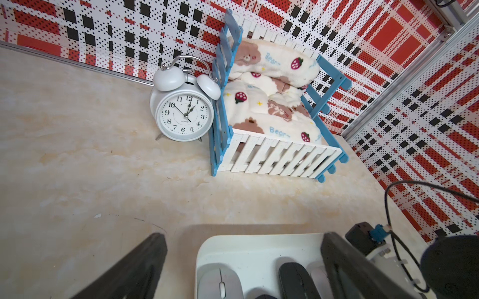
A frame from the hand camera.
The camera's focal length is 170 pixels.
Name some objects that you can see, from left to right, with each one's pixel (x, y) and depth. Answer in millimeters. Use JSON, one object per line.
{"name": "white alarm clock", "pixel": [181, 103], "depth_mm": 297}
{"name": "gray computer mouse", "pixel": [221, 282], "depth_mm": 212}
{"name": "blue and white toy bed", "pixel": [232, 150], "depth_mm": 307}
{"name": "white plastic tray", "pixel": [256, 260], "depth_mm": 259}
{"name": "bear print blanket", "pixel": [263, 92], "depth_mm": 448}
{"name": "bear print pillow", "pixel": [292, 67], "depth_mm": 454}
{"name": "black computer mouse", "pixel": [296, 282], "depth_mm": 243}

